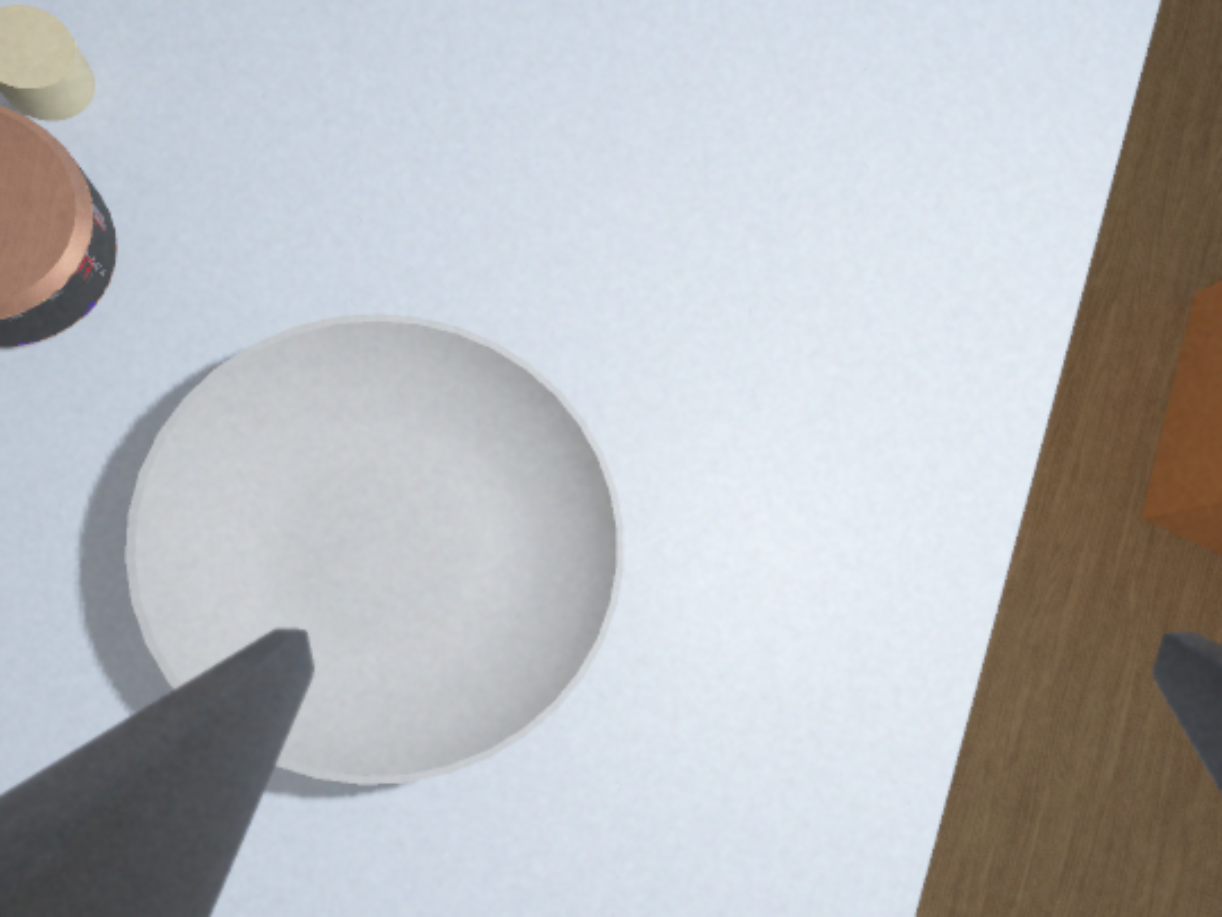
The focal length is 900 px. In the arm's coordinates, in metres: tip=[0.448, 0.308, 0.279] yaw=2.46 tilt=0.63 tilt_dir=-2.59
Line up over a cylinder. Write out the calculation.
Cylinder: pixel (35, 62)
Going straight down, the gripper lands at: (532, 656)
Gap right in the image ≈ -0.193 m
Gap up in the image ≈ 0.224 m
Image right, in the arm's axes = (cos(yaw), sin(yaw)) = (cos(2.46), sin(2.46)) = (-0.777, 0.630)
Image up, in the arm's axes = (-sin(yaw), cos(yaw)) = (-0.630, -0.777)
Move = gap right × image right + gap up × image up = -0.193 × (-0.777, 0.630) + 0.224 × (-0.630, -0.777) = (0.009, -0.296) m
Goal = tip + move = (0.448, 0.308) + (0.009, -0.296) = (0.457, 0.012) m
Distance to move = √(0.009² + (-0.296)²) = 0.296 m
Lined up to begin with (within 0.02 m)? 0.296 ≥ 0.02, so no
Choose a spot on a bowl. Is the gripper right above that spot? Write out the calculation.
Bowl: pixel (383, 540)
Going straight down, the gripper lands at: (532, 656)
Gap right in the image ≈ -0.060 m
Gap up in the image ≈ 0.048 m
Image right, in the arm's axes = (cos(yaw), sin(yaw)) = (cos(2.46), sin(2.46)) = (-0.777, 0.630)
Image up, in the arm's axes = (-sin(yaw), cos(yaw)) = (-0.630, -0.777)
Move = gap right × image right + gap up × image up = -0.060 × (-0.777, 0.630) + 0.048 × (-0.630, -0.777) = (0.016, -0.075) m
Goal = tip + move = (0.448, 0.308) + (0.016, -0.075) = (0.464, 0.233) m
Distance to move = √(0.016² + (-0.075)²) = 0.077 m
Lined up (within 0.02 m)? 0.077 ≥ 0.02, so no
